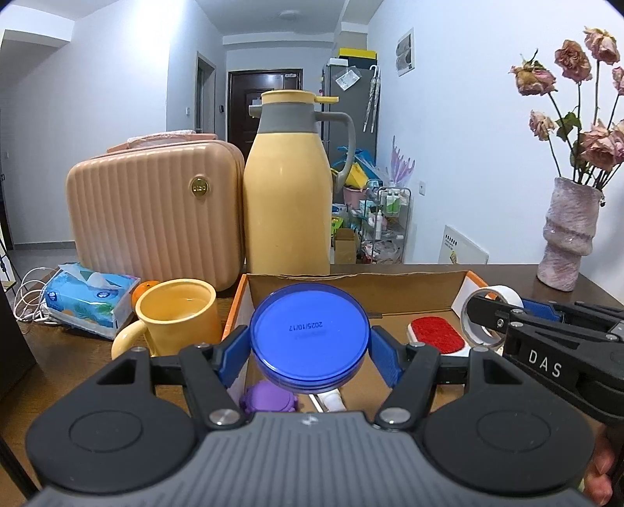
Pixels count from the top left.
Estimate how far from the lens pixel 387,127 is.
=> 237.8 centimeters
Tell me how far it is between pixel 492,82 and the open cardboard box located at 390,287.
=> 114.8 centimeters
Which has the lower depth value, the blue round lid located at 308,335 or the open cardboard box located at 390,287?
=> the blue round lid
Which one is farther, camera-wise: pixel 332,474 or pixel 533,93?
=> pixel 533,93
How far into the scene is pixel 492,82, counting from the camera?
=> 89.0 centimeters
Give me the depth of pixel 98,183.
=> 34.6 centimeters
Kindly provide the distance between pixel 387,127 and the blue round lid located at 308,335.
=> 264.6 centimeters
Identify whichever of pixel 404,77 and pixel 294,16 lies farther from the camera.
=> pixel 294,16
